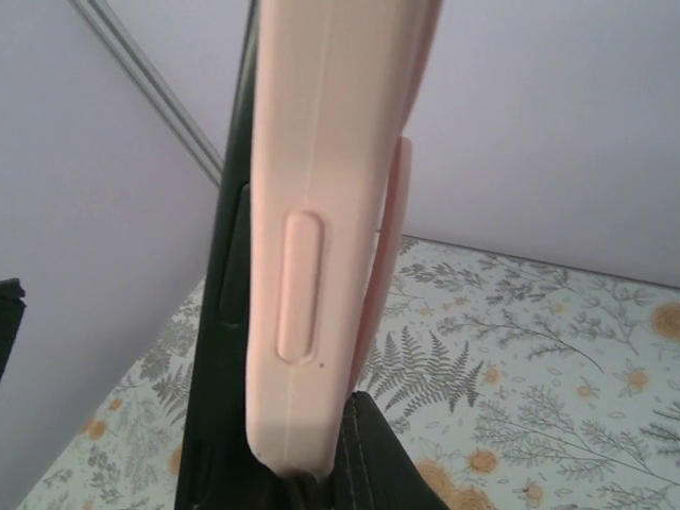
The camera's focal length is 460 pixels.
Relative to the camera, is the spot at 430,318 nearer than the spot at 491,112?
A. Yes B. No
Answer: B
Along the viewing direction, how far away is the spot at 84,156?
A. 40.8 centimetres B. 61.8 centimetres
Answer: B
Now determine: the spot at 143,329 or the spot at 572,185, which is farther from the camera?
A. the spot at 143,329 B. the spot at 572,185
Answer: A
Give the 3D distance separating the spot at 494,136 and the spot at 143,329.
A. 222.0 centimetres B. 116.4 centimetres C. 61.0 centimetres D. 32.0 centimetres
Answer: C
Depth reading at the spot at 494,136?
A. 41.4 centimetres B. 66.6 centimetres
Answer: A
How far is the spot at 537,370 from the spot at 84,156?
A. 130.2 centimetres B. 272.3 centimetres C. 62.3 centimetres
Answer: C
